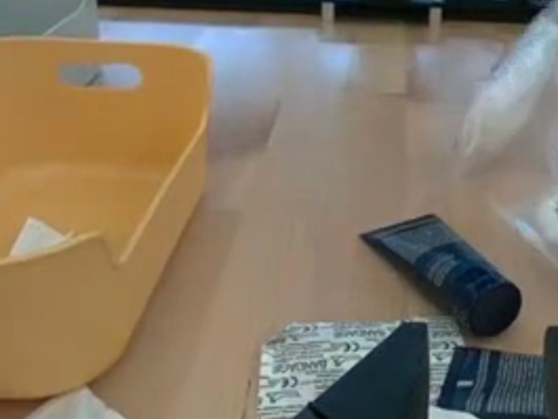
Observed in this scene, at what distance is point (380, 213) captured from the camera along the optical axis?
0.39 meters

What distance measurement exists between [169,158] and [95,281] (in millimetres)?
175

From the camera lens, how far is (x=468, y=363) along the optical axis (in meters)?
0.28

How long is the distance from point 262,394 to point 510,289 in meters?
0.12

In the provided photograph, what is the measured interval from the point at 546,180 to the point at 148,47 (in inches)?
9.78

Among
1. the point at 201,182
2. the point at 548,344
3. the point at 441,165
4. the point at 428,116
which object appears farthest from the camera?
the point at 428,116

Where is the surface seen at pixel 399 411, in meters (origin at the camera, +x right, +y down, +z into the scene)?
(0.013, 0.022, 0.072)

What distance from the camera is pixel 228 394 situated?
286 millimetres

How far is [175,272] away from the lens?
35.9 centimetres

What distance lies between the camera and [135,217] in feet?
1.30

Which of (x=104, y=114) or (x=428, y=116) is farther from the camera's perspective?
(x=428, y=116)

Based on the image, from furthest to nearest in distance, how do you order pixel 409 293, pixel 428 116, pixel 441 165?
pixel 428 116 → pixel 441 165 → pixel 409 293

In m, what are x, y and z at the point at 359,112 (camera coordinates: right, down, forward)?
(0.060, -0.072, 0.507)

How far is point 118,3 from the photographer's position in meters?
0.73

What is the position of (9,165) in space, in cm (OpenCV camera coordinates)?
(-15.3, -2.5, 43.7)

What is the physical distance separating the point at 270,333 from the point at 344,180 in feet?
0.46

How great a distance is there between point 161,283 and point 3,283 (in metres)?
0.11

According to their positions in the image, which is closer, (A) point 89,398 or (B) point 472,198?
(A) point 89,398

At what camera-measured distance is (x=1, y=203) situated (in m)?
0.41

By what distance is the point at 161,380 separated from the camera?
0.975 ft

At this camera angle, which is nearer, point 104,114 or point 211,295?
point 211,295

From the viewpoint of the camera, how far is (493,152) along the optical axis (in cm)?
44.2

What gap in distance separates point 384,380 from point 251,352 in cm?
22.9
